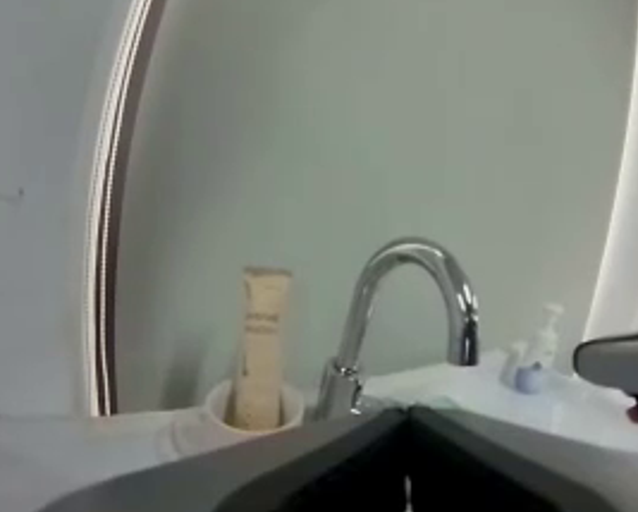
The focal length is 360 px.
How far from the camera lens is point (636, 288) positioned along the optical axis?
3.423 feet

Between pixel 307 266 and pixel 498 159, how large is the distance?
0.483 meters

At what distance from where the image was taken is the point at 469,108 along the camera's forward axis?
24.63 inches

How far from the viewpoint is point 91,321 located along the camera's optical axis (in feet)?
1.371

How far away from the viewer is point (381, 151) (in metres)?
0.561

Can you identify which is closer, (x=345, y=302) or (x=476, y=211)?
(x=345, y=302)

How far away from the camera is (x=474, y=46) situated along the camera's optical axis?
59.7 centimetres

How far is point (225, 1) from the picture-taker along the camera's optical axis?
0.408 meters

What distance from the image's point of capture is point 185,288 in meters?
0.476

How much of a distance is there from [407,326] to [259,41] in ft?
1.791

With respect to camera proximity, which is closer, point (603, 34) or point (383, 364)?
point (383, 364)

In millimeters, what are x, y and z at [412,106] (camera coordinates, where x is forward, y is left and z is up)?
(567, -152, 256)

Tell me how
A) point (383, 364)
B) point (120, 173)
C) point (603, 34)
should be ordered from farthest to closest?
point (603, 34)
point (383, 364)
point (120, 173)

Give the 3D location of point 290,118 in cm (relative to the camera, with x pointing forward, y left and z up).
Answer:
(48.5, 4.4, 19.0)

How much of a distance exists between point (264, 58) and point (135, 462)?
1.583 feet

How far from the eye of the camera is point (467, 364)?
230mm

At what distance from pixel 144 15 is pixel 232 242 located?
30.4cm

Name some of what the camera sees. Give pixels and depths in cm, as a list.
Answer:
- faucet [464,317]: 23.3 cm
- pinkish cup [254,405]: 30.9 cm
